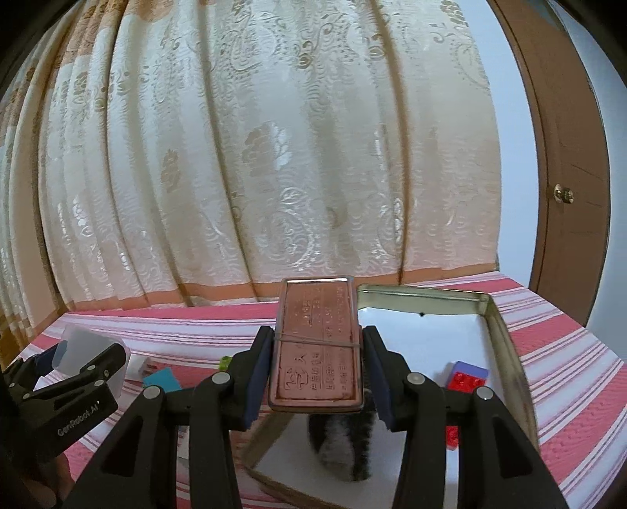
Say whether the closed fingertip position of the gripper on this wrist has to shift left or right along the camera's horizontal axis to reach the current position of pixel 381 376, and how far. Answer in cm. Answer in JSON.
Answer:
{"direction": "right", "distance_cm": 2.3}

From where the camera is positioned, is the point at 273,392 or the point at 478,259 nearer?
the point at 273,392

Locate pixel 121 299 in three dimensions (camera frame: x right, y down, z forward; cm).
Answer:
(-44.3, 6.7, 41.2)

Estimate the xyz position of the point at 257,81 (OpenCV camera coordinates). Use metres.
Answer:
(-0.092, -0.298, 0.287)

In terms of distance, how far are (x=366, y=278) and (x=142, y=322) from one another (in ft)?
1.46

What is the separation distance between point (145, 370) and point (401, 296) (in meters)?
0.37

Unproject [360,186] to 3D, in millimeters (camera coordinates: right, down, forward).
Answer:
(73, -135, 371)

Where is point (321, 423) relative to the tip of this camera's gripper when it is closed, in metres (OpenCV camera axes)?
(0.003, 0.074, 0.019)

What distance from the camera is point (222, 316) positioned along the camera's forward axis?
386 mm

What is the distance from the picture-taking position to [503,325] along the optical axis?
20.2 cm

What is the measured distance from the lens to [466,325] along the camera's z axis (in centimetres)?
27.3

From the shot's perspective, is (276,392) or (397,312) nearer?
(276,392)

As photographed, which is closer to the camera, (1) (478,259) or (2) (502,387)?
(2) (502,387)

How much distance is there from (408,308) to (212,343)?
0.29m

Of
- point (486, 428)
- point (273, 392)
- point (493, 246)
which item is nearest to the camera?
point (486, 428)

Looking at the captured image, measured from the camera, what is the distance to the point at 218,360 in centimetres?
28.0

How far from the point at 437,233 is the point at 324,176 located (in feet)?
0.74

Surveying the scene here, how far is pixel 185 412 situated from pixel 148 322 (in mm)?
418

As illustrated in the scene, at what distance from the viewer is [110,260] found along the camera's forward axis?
37.4 cm

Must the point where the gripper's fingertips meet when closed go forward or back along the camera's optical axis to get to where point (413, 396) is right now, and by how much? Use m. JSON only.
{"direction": "back", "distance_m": 0.061}

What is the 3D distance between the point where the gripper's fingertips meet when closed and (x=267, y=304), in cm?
30.5

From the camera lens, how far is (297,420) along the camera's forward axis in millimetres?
182

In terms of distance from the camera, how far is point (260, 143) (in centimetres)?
33.4

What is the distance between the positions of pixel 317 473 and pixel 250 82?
49.3cm

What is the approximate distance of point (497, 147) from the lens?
326mm

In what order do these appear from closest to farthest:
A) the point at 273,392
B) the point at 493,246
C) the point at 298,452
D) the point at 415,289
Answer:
1. the point at 273,392
2. the point at 298,452
3. the point at 415,289
4. the point at 493,246

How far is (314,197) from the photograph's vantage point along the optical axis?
1.210 feet
